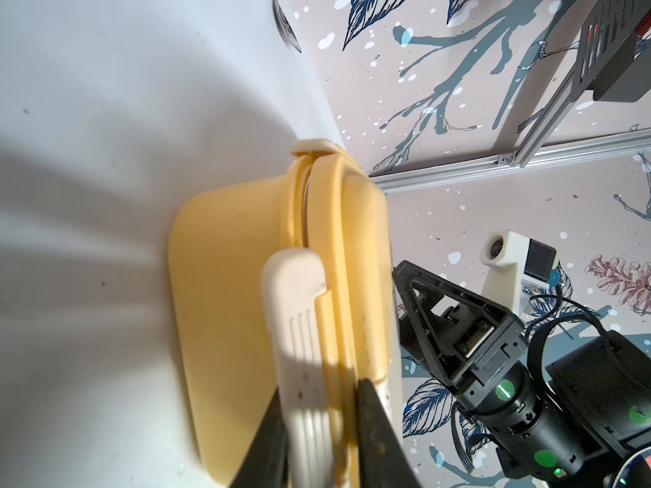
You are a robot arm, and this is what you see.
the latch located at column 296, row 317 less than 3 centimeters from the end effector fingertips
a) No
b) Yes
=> a)
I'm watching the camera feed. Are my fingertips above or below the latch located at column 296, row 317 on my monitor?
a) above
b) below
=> b)
